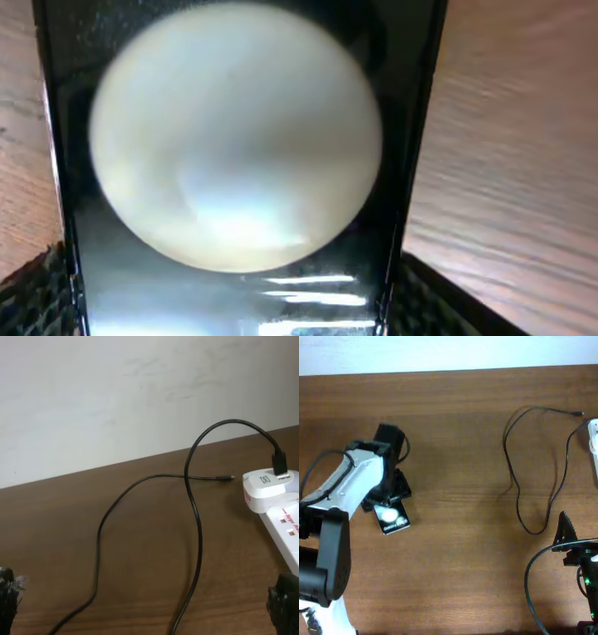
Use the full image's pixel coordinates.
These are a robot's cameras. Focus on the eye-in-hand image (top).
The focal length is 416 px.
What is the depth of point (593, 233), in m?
0.111
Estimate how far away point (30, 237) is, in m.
0.130
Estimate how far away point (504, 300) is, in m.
0.121
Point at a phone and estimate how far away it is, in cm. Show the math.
Pixel: (237, 139)
Edges: (51, 125), (422, 125)
Size in the image = 422 - 51 = 371 px
True size ≈ 6.8 cm
Depth = focal length × true size / size in the image = 416 × 6.8 / 371 = 7.6 cm
